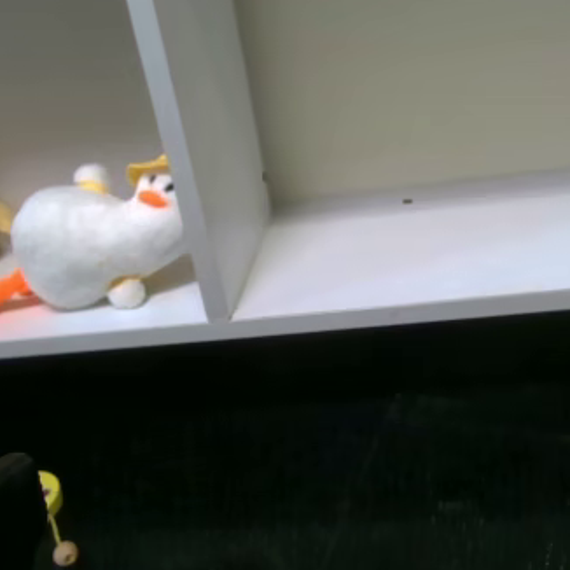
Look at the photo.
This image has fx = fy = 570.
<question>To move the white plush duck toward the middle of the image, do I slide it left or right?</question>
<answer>right</answer>
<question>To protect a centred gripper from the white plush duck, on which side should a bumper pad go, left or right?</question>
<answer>left</answer>
